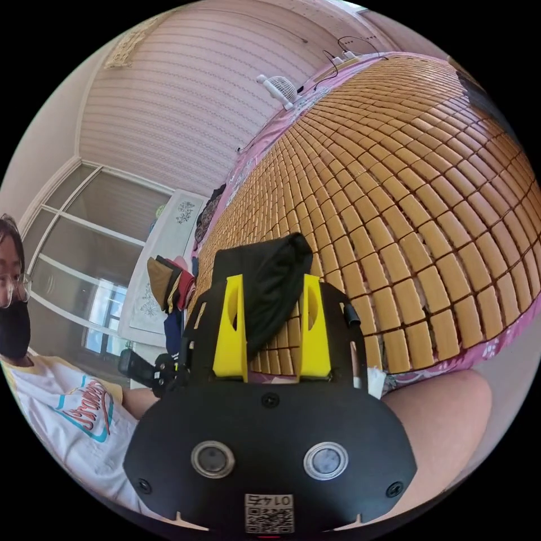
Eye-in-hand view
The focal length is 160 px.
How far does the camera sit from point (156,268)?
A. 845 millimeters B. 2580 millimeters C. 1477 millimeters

A.

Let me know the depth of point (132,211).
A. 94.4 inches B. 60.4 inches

B.

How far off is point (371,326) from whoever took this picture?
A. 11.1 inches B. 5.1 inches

B.

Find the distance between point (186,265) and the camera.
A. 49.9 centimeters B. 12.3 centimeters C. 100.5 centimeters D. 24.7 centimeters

C.

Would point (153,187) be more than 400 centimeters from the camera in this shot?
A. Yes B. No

B.

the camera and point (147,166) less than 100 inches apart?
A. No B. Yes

B.

